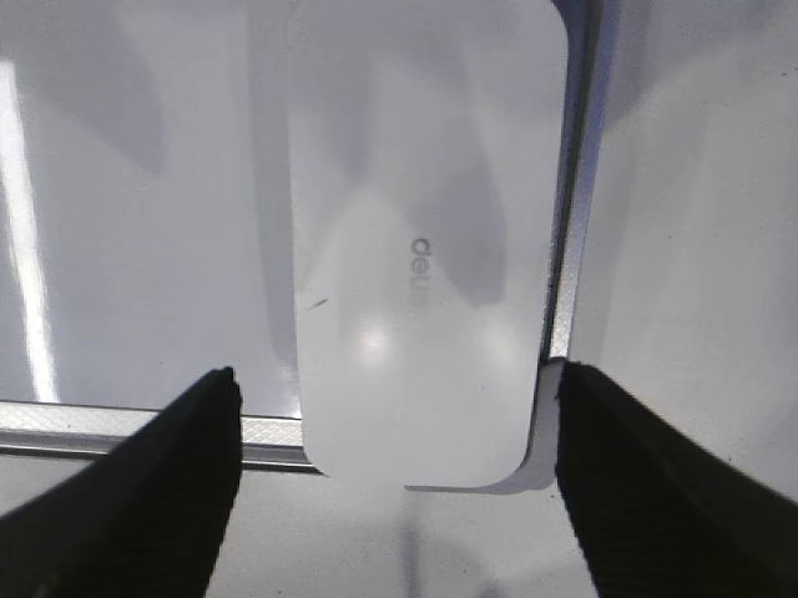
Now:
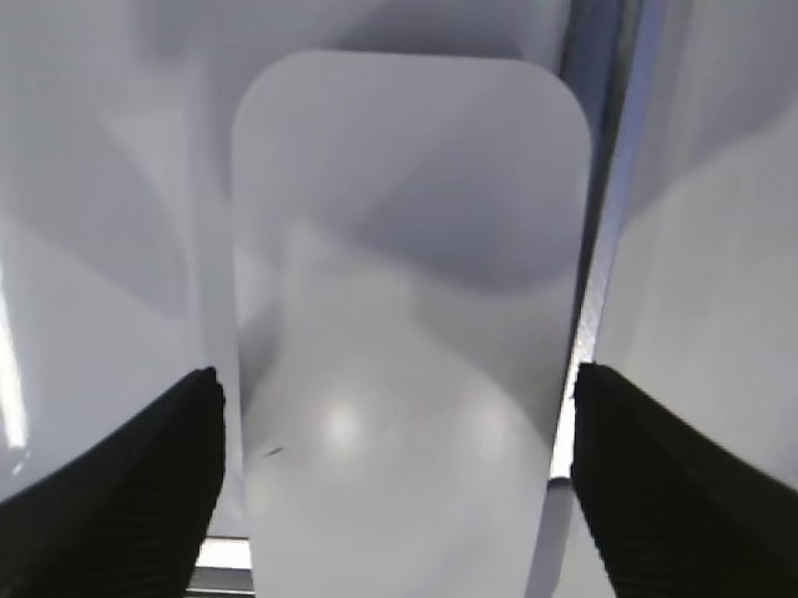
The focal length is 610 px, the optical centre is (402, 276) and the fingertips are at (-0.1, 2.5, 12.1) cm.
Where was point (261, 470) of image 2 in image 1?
[309, 320]
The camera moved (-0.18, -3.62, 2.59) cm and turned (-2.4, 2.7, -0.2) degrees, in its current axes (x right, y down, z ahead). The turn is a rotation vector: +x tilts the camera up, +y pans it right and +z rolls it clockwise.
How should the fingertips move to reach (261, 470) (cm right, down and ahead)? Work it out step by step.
Same point in image 1: (309, 320)
Lens distortion: small
Without the rotation = (309, 320) rotated by (2.4, -2.7, 0.2) degrees = (279, 294)
Shift in y = 294 - 470 = -176 px
Pixels from centre = 294 - 276 = 18 px
Depth = (focal length * move down - pixels from centre * move ahead) / shift = (610 * (-3.62) - 18 * 2.59) / (-176) = (-2208.2 - 46.62) / (-176) = -2254.82 / (-176) = 12.8 cm
Right of the camera = (x - centre x) * depth / focal length = (261 - 402) * 12.8 / 610 = -3.0 cm
Down from the camera = (y - centre y) * depth / focal length = (470 - 276) * 12.8 / 610 = 4.1 cm
From the fingertips = (right, down, depth) - fingertips = (-3.0, 4.1, 12.8) - (-0.1, 2.5, 12.1) = (-2.9, 1.6, 0.7) cm
Would closing now pinch that exact spot? maybe
